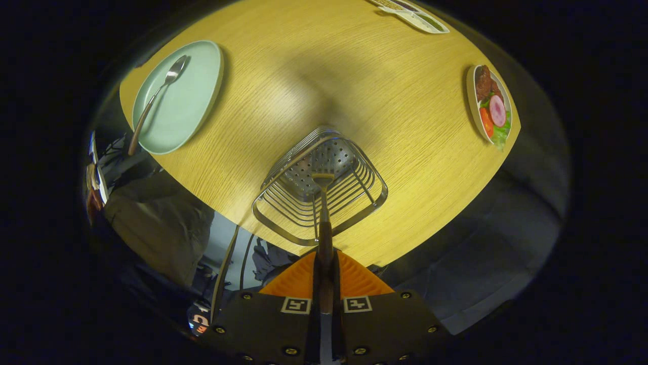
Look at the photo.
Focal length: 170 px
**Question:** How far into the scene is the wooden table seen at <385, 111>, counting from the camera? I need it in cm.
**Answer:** Along the camera's viewing axis, the wooden table seen at <385, 111> is 18.4cm out.

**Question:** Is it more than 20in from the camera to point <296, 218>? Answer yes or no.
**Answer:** no

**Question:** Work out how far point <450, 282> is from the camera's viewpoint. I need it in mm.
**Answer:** From the viewpoint of this photo, point <450, 282> is 388mm away.

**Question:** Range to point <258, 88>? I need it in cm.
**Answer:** The range from the camera to point <258, 88> is 15.4cm.

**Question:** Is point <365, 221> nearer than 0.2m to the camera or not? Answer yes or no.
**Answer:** no

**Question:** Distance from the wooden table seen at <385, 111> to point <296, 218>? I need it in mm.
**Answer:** The distance separating point <296, 218> and the wooden table seen at <385, 111> is roughly 219mm.

